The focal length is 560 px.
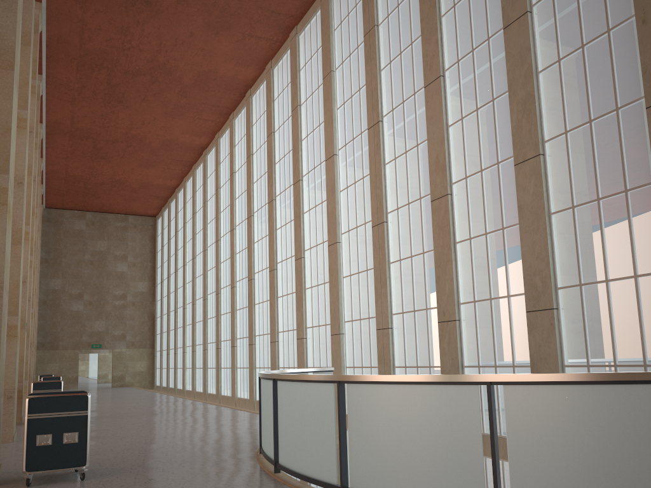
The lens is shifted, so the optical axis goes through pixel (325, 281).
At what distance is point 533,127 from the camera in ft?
42.4

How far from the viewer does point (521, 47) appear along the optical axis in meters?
13.3

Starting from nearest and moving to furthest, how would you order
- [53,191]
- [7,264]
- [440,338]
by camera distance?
[7,264], [440,338], [53,191]

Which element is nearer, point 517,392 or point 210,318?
point 517,392

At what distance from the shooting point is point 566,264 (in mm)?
12142

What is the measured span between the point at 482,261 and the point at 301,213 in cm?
1172

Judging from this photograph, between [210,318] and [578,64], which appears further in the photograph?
[210,318]

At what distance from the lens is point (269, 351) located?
28.0 metres

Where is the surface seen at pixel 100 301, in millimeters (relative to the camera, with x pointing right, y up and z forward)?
(-22125, -2027, 55230)

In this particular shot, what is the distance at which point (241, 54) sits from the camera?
2826 centimetres

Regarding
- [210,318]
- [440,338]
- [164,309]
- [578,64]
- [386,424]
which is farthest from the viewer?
[164,309]

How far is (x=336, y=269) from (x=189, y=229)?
26285 millimetres

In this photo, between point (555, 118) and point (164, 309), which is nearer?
point (555, 118)

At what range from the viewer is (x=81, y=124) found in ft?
118

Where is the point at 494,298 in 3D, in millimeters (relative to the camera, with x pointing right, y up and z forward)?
(4206, -435, 14017)

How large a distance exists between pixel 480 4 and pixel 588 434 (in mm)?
12813

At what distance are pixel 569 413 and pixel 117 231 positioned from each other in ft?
185

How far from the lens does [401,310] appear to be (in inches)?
698

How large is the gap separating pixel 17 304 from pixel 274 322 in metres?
12.8

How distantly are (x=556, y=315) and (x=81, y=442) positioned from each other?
9.85m

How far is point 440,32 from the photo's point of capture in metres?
16.3

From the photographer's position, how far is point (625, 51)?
1105 cm

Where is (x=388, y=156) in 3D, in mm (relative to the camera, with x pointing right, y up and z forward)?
(2087, 4142, 18747)
